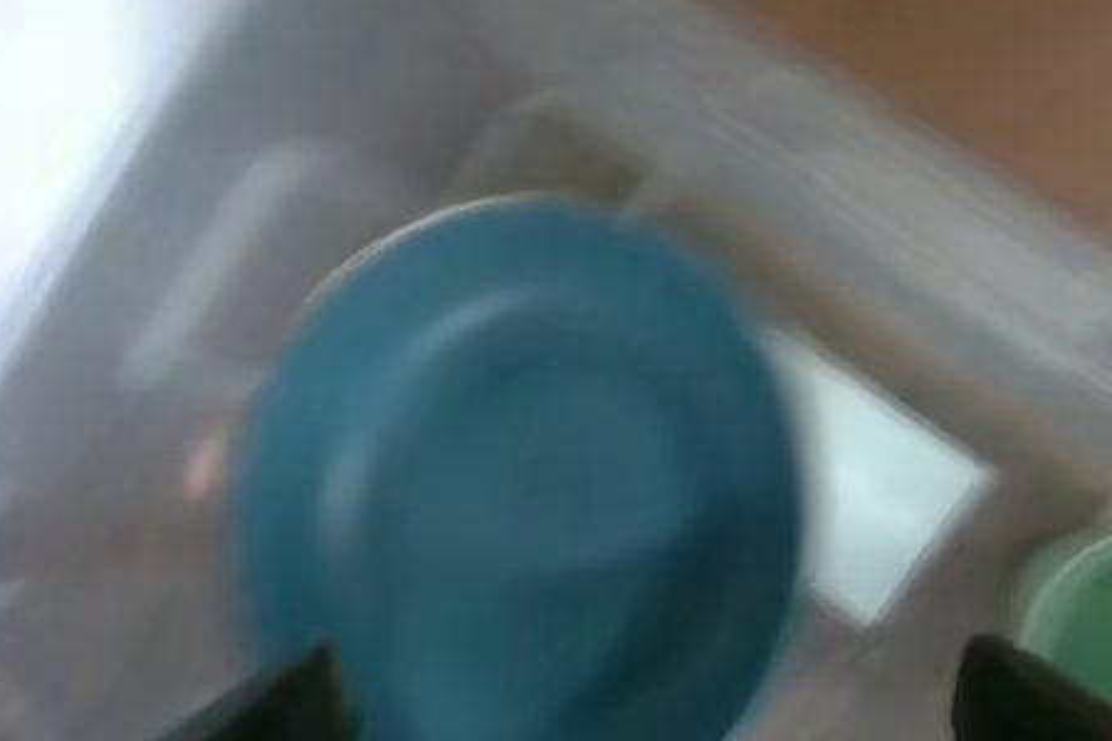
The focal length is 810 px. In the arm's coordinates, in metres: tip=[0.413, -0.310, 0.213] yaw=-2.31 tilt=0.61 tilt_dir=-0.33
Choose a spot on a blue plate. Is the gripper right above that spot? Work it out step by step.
Blue plate: at (525, 507)
Going straight down, the gripper lands at: (787, 558)
Gap right in the picture ~ -0.106 m
Gap up in the picture ~ 0.011 m
Picture right, in the arm's axes = (cos(yaw), sin(yaw)) = (cos(-2.31), sin(-2.31)) = (-0.674, -0.739)
Picture up, in the arm's axes = (-sin(yaw), cos(yaw)) = (0.739, -0.674)
Move = gap right * picture right + gap up * picture up = -0.106 * (-0.674, -0.739) + 0.011 * (0.739, -0.674) = (0.080, 0.071) m
New position = tip + move = (0.413, -0.310) + (0.080, 0.071) = (0.493, -0.239) m
Distance to move = sqrt(0.080**2 + 0.071**2) = 0.107 m
Lined up (within 0.02 m)? 0.107 >= 0.02, so no
